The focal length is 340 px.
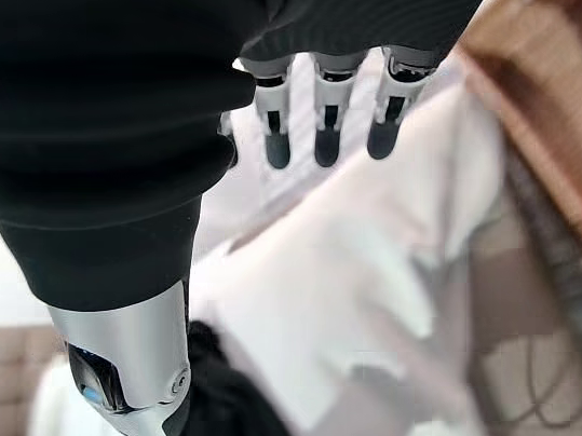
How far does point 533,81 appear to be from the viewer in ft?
1.596

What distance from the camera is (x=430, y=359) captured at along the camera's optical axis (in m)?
0.356

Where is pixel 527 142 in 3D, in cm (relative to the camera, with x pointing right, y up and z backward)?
(26.7, 8.3, -40.1)

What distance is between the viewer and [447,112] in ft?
1.553

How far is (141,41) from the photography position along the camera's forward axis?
49 mm

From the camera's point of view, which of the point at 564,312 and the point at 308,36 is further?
the point at 564,312

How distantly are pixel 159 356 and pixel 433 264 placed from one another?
0.374 metres

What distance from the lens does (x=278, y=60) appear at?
0.110 m

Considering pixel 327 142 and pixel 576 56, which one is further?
pixel 576 56

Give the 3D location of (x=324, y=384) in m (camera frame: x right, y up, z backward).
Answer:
(0.037, -0.178, -0.350)

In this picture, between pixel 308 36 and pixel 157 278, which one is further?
pixel 308 36

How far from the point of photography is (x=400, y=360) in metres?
0.351

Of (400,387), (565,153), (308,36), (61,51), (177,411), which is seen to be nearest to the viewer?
(61,51)

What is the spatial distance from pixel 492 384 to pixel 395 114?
361mm

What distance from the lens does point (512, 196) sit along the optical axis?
0.437 m

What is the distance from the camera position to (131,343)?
61 millimetres

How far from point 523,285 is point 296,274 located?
0.844 feet

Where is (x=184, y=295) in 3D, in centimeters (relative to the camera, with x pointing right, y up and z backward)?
(-2.2, -1.6, -7.0)

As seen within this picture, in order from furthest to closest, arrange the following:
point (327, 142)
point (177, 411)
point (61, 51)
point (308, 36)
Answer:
1. point (327, 142)
2. point (308, 36)
3. point (177, 411)
4. point (61, 51)

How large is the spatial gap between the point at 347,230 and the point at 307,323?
118 mm

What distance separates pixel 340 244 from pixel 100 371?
35.1 centimetres

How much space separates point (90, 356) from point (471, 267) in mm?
443

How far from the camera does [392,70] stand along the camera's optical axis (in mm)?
135
